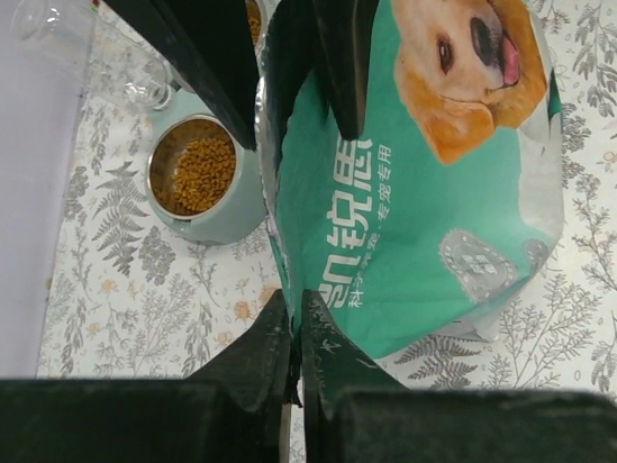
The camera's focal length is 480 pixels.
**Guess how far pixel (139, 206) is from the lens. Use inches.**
I'd estimate 25 in.

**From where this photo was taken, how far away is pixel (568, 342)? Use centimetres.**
Roughly 39 cm.

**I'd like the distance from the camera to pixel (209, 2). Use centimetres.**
Approximately 11 cm.

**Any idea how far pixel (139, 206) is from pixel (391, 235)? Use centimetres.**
Estimated: 51 cm.

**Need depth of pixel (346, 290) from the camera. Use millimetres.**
I'd estimate 167 mm.

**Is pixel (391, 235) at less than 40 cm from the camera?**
yes

